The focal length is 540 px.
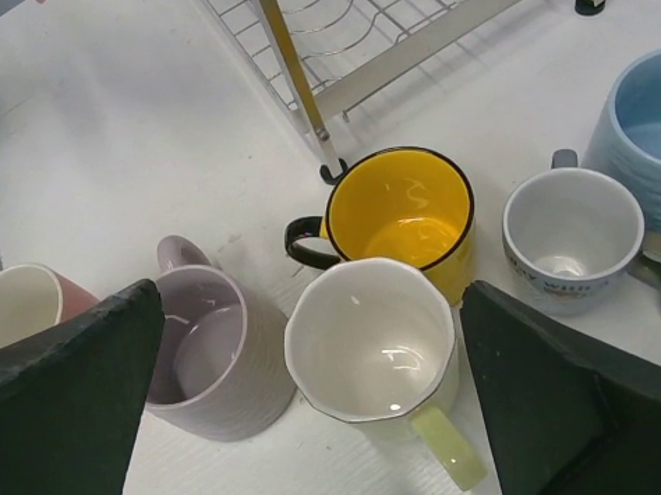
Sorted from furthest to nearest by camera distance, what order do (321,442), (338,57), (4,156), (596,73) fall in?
1. (4,156)
2. (338,57)
3. (596,73)
4. (321,442)

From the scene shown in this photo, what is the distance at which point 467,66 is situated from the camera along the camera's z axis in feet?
1.524

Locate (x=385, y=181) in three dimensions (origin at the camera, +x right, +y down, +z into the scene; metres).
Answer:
(0.037, -0.044, 0.363)

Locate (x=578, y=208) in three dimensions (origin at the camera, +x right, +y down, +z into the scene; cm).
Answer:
(14.3, -2.3, 31.4)

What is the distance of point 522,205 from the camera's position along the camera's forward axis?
311 millimetres

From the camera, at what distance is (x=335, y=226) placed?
33.8cm

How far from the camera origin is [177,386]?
0.390 metres

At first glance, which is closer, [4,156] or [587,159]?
[587,159]

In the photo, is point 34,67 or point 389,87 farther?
point 34,67

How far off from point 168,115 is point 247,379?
0.327m

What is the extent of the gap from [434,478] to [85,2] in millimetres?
688

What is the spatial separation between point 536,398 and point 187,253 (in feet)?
0.999

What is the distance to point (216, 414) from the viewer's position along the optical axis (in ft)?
1.055

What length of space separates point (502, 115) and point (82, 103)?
1.448 feet

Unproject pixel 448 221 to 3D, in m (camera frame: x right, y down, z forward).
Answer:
(0.083, -0.019, 0.385)

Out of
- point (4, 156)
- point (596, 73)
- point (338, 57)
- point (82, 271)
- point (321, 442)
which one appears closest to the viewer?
point (321, 442)

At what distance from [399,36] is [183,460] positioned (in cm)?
40.3

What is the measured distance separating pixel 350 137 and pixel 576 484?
1.310ft

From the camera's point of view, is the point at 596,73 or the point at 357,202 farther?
the point at 596,73

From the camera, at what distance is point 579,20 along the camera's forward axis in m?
0.456

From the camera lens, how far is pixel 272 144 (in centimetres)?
48.4

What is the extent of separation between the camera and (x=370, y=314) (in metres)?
0.317

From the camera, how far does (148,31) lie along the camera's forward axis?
0.613 meters
